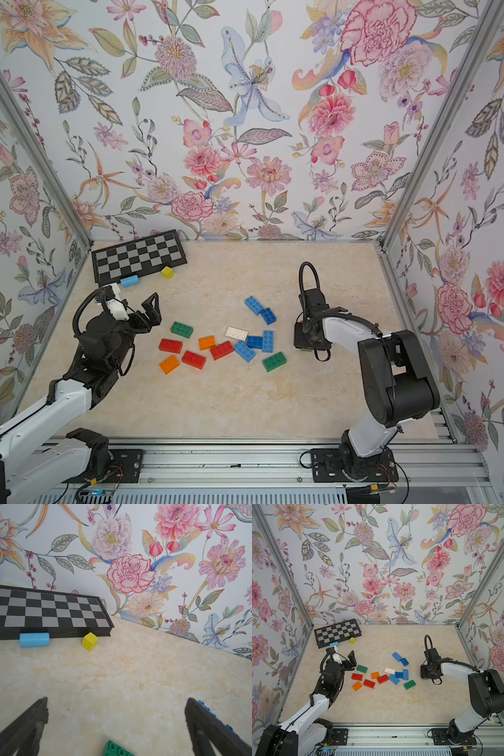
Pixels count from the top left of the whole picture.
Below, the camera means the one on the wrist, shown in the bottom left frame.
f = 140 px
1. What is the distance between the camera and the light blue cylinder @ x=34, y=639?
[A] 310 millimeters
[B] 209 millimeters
[A]
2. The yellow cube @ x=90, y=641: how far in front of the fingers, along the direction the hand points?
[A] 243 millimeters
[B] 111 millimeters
[A]
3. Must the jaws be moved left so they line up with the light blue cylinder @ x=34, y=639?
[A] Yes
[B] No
[A]
